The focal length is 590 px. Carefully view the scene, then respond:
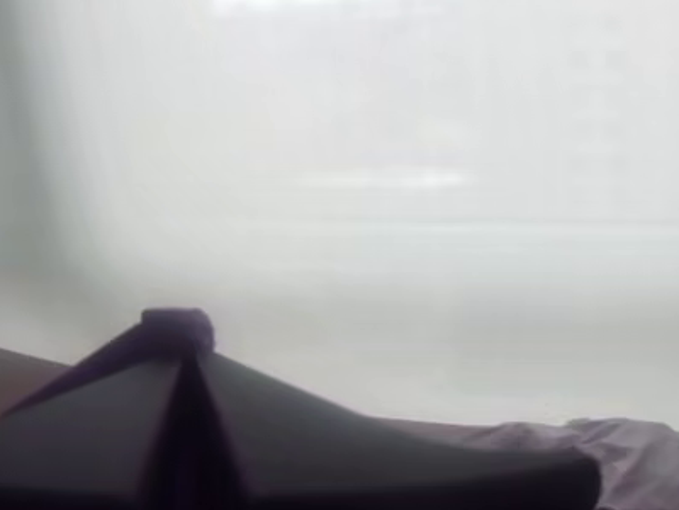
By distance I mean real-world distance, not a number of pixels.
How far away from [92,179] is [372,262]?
0.489 m

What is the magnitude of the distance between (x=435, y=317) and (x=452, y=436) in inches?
7.24

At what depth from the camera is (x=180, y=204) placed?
0.889 meters

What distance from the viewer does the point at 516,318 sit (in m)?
0.816

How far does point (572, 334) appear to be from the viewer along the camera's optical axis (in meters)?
0.802

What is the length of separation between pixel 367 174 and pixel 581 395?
0.476 meters

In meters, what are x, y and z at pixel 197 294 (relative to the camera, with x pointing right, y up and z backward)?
(-0.235, -0.068, -0.955)

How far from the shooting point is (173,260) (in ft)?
3.079

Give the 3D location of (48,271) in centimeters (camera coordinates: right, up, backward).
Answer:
(-56.3, -3.8, -103.8)

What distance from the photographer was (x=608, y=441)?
0.579 m

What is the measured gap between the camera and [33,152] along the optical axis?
3.062ft

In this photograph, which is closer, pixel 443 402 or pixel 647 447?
pixel 647 447

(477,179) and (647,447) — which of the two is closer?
(647,447)

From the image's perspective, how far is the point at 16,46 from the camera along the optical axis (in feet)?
2.785

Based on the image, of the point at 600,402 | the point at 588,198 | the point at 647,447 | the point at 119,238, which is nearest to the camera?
the point at 647,447

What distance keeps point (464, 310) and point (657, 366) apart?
12.90 inches

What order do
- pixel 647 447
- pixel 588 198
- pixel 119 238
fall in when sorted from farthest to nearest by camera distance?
pixel 119 238 > pixel 588 198 > pixel 647 447

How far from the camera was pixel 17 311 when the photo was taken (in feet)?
3.686

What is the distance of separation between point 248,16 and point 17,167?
555 mm

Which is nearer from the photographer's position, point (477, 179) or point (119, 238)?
point (477, 179)

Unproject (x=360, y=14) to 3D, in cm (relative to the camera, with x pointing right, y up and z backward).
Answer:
(3.7, 30.0, -69.7)

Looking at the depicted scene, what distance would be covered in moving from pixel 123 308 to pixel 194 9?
0.558 meters

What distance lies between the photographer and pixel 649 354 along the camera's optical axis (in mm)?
779
